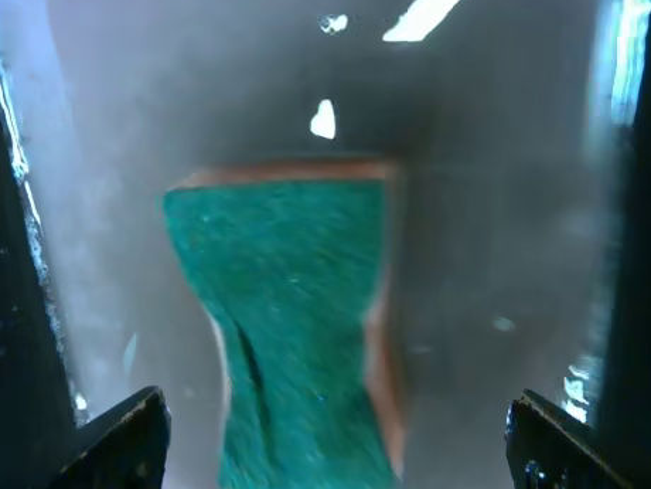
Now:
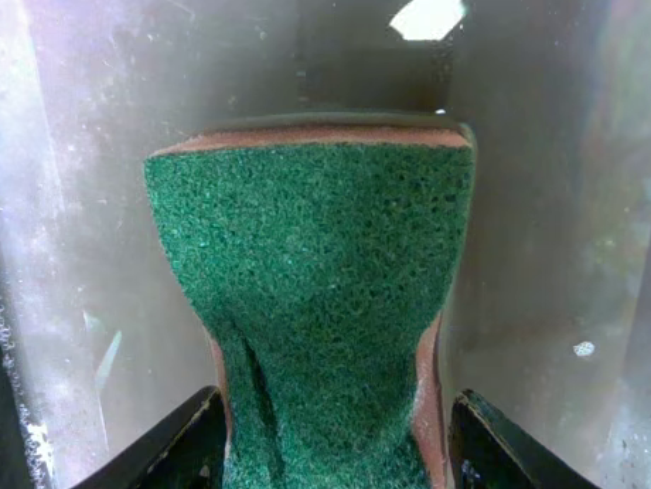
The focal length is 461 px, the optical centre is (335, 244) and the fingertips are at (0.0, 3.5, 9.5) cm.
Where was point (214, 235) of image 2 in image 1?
[210, 247]
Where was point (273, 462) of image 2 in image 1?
[261, 411]
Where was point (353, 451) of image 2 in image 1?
[317, 400]
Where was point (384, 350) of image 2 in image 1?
[335, 326]
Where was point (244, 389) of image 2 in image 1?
[237, 356]
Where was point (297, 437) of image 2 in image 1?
[277, 390]
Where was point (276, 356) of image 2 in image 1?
[258, 332]
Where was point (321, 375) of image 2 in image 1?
[290, 345]
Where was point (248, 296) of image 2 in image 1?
[236, 290]
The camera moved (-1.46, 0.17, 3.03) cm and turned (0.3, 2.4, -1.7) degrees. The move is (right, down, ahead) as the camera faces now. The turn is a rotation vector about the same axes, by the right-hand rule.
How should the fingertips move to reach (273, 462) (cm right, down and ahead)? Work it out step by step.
Match in image 1: (261, 411)
Lens distortion: small
With the camera's turn undone = (261, 411) rotated by (-0.3, -2.4, 1.7) degrees = (236, 412)
Shift in y = 412 - 462 = -50 px
Pixels from centre = 412 - 244 = 168 px
Depth = (focal length * move down - pixels from centre * move ahead) / shift = (461 * 0.17 - 168 * 3.03) / (-50) = (78.37 - 509.04) / (-50) = -430.67 / (-50) = 8.6 cm
Right of the camera = (x - centre x) * depth / focal length = (273 - 335) * 8.6 / 461 = -1.2 cm
Down from the camera = (y - centre y) * depth / focal length = (462 - 244) * 8.6 / 461 = 4.1 cm
Offset = (right, down, depth) - fingertips = (-1.2, 4.1, 8.6) - (0.0, 3.5, 9.5) = (-1.2, 0.6, -0.9) cm
Between the fingers? yes
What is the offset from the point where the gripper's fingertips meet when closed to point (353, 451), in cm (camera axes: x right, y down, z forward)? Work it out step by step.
Match in image 1: (317, 400)
Lens distortion: small
With the camera's turn undone = (317, 400) rotated by (-0.3, -2.4, 1.7) degrees = (293, 402)
Shift in x = 293 - 353 = -60 px
Pixels from centre = 293 - 335 = -42 px
Depth = (focal length * move right - pixels from centre * move ahead) / shift = (461 * (-1.46) - (-42) * 3.03) / (-60) = (-673.06 - (-127.26)) / (-60) = -545.8 / (-60) = 9.1 cm
Right of the camera = (x - centre x) * depth / focal length = (353 - 335) * 9.1 / 461 = 0.4 cm
Down from the camera = (y - centre y) * depth / focal length = (451 - 244) * 9.1 / 461 = 4.1 cm
Offset = (right, down, depth) - fingertips = (0.4, 4.1, 9.1) - (0.0, 3.5, 9.5) = (0.4, 0.6, -0.4) cm
Between the fingers? yes
